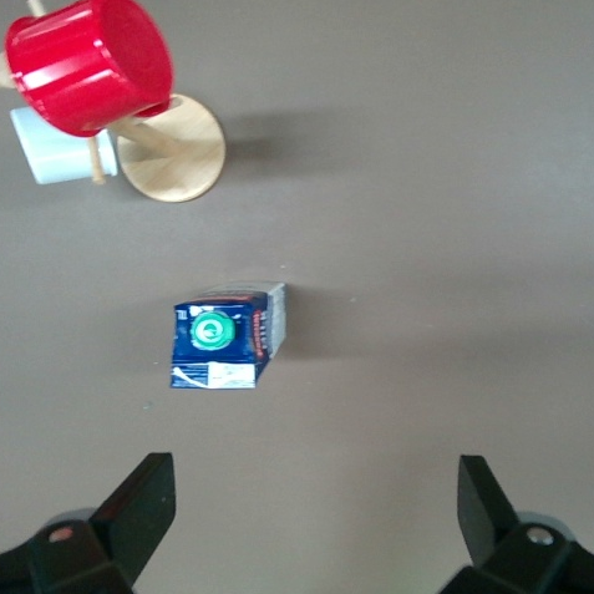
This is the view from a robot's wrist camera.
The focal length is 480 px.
Q1. Sideways and up-down adjustment to point the claw at the red cup at (92, 64)? Reply in plain English.
A1. Needs 5.4 inches to the left and 7.5 inches up to point at the red cup at (92, 64).

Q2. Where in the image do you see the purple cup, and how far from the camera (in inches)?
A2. The camera can't see the purple cup from here.

